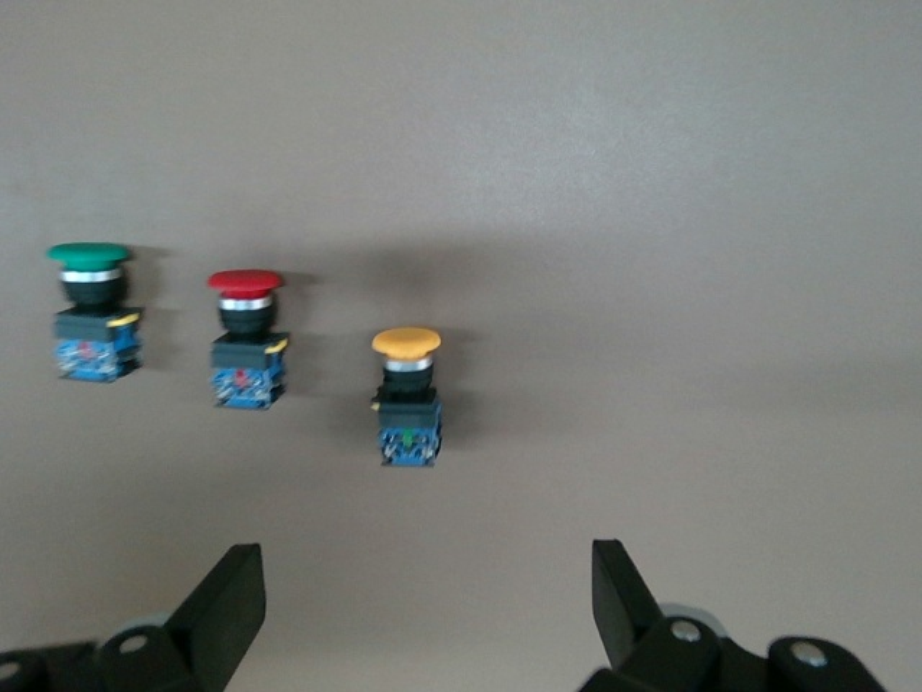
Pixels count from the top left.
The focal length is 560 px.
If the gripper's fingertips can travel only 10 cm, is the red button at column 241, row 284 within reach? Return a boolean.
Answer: false
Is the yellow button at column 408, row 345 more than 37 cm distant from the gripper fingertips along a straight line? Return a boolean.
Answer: false
